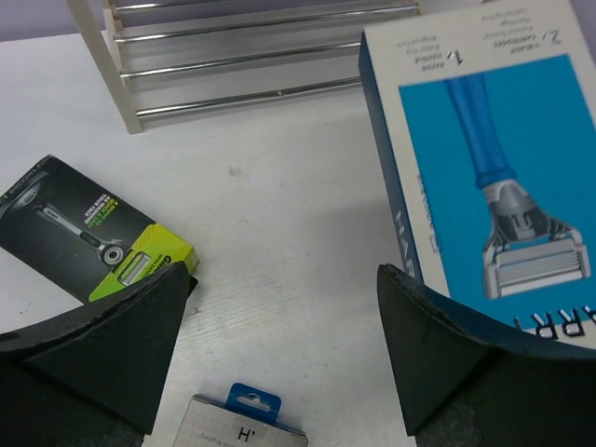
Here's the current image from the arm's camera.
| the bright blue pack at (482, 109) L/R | Right |
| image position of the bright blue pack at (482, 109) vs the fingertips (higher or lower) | Higher |
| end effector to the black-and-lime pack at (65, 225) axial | 13.5 cm |
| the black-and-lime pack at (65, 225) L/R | Left |
